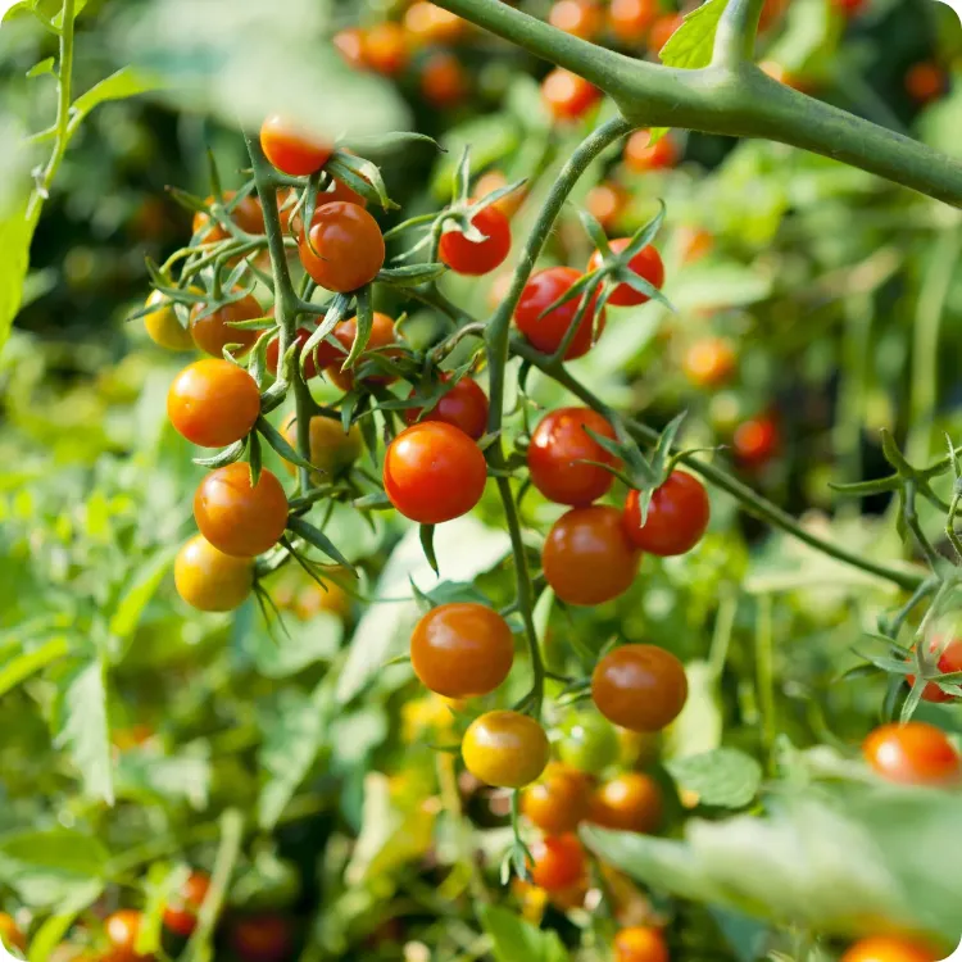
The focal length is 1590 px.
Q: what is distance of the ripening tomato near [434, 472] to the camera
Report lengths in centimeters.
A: Around 37.7 cm
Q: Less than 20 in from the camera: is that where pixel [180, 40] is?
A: Yes
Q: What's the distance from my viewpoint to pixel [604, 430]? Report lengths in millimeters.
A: Around 414 mm
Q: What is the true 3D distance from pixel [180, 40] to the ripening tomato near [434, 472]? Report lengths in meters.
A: Around 0.116 m
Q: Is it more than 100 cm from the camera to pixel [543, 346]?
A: No
